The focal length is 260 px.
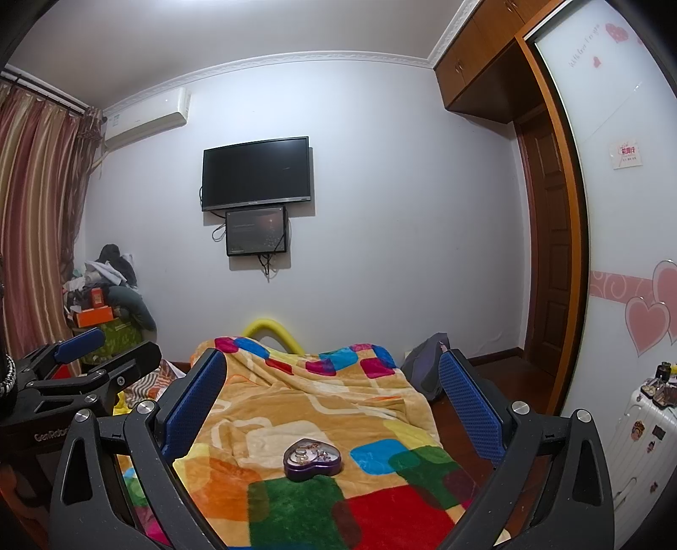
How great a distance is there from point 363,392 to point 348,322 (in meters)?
0.926

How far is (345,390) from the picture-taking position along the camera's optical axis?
814mm

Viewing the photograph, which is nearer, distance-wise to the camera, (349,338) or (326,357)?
(326,357)

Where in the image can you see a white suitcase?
(638, 440)

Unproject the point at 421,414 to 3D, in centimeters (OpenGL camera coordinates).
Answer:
(25.8, -38.0, -63.6)

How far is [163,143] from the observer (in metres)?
1.511

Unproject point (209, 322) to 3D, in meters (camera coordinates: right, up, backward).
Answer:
(-0.837, -0.293, -1.669)

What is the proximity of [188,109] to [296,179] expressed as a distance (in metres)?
1.131

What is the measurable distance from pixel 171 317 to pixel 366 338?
4.621 ft

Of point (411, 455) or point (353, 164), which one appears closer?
point (411, 455)

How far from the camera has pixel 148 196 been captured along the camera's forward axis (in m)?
1.551

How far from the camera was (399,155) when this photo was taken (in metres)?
1.600

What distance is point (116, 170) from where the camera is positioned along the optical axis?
150.0cm

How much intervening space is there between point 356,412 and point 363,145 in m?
1.595

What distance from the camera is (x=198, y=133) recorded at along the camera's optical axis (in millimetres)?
1521

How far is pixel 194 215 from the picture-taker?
158.8 cm

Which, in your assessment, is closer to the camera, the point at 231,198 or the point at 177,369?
the point at 177,369

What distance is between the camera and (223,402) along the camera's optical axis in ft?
2.153
